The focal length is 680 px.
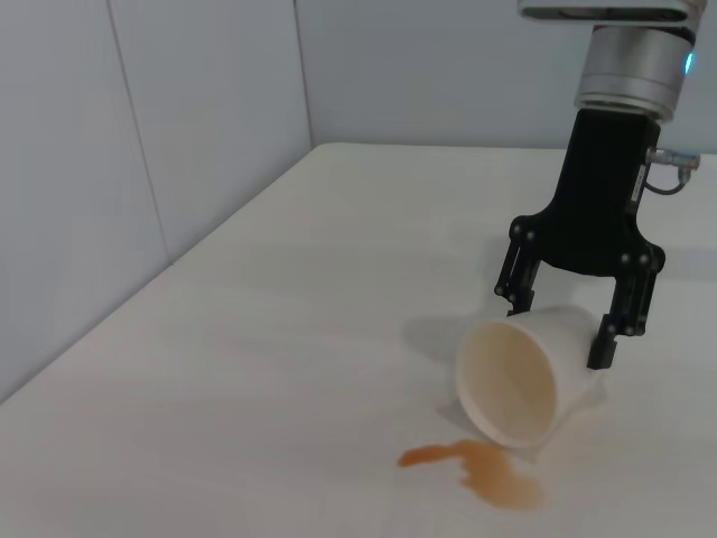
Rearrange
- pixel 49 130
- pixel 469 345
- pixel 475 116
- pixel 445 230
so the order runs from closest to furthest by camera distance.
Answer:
1. pixel 469 345
2. pixel 49 130
3. pixel 445 230
4. pixel 475 116

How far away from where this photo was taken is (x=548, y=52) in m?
0.842

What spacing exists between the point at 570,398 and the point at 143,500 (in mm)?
247

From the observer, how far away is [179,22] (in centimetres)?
65.6

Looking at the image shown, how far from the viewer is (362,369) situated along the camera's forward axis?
48.7 cm

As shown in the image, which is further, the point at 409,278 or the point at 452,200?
the point at 452,200

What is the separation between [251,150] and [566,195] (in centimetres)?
49.2

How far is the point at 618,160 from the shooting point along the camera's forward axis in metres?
0.381

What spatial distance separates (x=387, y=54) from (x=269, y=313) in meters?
0.483

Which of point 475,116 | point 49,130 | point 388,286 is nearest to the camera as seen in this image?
point 49,130

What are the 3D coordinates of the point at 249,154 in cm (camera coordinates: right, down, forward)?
(-12.0, -14.0, 80.9)

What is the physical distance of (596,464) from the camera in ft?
1.283

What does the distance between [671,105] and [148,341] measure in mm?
398

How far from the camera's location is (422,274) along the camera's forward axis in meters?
0.609

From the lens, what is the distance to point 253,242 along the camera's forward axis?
0.690m

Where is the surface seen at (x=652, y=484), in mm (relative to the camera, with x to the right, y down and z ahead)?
(164, 116, 376)

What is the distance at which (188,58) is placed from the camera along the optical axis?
0.675 meters

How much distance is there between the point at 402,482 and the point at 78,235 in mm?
324

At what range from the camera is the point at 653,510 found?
36.0 cm

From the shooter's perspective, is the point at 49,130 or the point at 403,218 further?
the point at 403,218

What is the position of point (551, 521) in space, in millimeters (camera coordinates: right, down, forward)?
(104, 130, 357)

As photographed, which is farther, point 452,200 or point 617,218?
point 452,200

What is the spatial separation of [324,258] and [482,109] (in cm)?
37.7
